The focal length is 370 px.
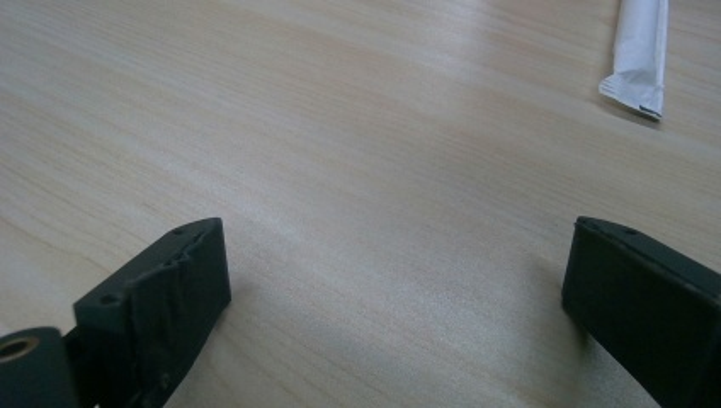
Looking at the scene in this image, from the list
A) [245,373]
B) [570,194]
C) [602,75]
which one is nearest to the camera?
[245,373]

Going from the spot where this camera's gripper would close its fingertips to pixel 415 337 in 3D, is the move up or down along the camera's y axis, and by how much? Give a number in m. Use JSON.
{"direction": "down", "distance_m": 0.027}

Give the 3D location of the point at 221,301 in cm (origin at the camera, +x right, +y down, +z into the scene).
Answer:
(-3.3, 2.3, 8.9)

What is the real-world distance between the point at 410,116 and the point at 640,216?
0.264 feet

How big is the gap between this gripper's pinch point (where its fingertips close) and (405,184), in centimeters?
1.8

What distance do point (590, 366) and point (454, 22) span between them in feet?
0.452

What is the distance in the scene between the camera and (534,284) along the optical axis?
0.105 meters

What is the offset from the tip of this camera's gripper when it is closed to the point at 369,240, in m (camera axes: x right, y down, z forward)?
(-0.006, 0.002, -0.001)

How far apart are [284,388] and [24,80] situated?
0.154m

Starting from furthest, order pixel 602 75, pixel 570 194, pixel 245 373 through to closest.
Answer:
pixel 602 75 > pixel 570 194 > pixel 245 373

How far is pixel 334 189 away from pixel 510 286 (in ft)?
0.199

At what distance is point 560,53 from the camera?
0.489ft

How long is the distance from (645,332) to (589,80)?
11.0 cm

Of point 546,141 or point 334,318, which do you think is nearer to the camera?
point 334,318

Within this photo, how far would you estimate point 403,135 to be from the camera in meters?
0.130

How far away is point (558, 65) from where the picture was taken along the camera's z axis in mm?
146

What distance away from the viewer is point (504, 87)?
14.1cm

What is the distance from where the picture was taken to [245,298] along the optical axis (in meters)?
0.103

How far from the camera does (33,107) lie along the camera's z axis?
0.447 feet

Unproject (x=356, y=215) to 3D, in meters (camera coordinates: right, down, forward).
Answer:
(-0.001, 0.003, 0.115)

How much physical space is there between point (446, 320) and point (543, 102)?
0.297 feet

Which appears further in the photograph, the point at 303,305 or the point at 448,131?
the point at 448,131

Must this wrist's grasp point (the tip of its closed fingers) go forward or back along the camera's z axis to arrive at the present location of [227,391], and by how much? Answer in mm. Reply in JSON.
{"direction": "back", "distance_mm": 20}

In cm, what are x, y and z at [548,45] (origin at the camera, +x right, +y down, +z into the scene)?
(7.8, -6.6, 15.2)

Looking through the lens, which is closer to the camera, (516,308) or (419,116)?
(516,308)

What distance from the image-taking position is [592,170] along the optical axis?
0.402ft

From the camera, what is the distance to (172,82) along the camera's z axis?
0.142 m
